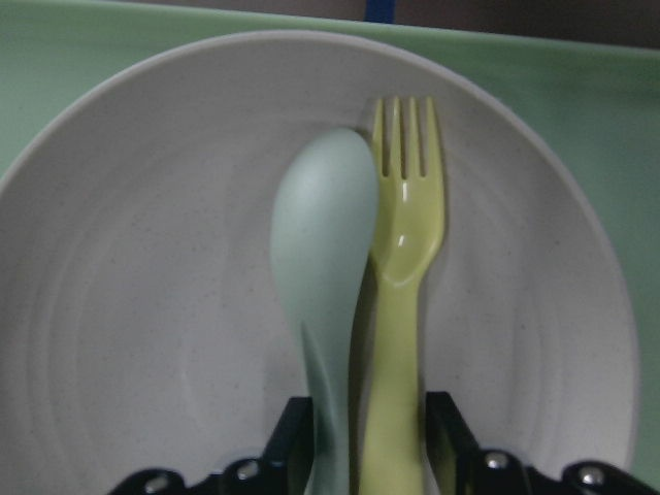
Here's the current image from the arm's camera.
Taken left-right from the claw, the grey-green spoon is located 1.4 cm to the left.
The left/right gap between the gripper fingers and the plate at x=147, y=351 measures 7.5 cm to the left.
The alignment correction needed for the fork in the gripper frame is 1.3 cm to the right and 6.3 cm up.
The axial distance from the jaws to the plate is 0.5 cm.
